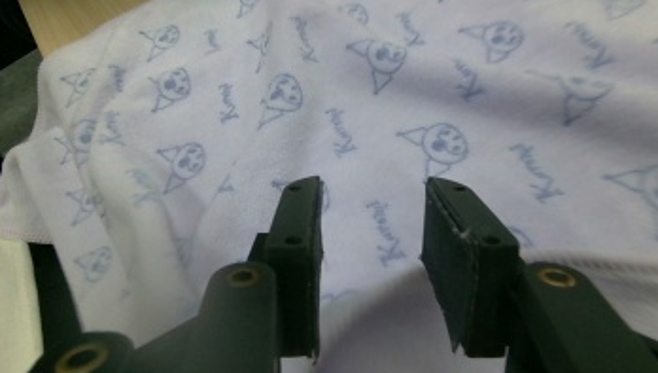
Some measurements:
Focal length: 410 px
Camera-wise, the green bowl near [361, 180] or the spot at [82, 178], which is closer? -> There isn't a green bowl in this view.
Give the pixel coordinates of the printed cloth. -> [503, 80]
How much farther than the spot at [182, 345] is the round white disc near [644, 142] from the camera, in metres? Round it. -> I can't tell, because I don't see any round white disc.
